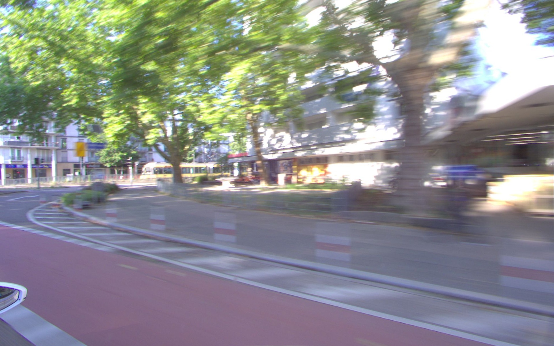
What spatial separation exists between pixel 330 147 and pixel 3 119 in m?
25.3

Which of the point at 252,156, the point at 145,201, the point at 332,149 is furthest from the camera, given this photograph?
the point at 252,156

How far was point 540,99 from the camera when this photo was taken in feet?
21.3

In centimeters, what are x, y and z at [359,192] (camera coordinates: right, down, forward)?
(451, 74, 1548)

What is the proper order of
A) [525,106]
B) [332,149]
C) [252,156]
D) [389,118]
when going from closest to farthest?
[525,106], [389,118], [332,149], [252,156]

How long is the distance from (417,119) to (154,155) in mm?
74875

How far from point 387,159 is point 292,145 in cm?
1116

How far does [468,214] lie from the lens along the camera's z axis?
5.57 m

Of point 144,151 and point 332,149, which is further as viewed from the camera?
point 144,151

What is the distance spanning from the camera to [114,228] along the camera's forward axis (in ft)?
27.3

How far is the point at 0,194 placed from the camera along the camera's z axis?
21.6m

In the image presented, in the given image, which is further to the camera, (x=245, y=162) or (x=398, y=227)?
(x=245, y=162)

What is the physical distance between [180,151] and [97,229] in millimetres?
21552

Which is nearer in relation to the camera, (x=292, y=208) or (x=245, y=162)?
(x=292, y=208)

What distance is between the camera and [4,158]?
175 ft

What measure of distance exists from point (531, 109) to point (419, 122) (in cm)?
325

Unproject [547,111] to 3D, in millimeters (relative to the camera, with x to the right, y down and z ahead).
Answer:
(7502, -1792, 7874)

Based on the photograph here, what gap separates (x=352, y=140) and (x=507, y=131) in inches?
533

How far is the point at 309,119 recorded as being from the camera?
29527 mm

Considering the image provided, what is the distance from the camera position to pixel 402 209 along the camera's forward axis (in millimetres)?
7401

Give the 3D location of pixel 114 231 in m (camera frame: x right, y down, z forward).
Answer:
(-4.55, 1.44, 7.91)

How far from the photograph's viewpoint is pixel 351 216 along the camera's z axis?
8061mm

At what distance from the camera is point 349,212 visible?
810 cm
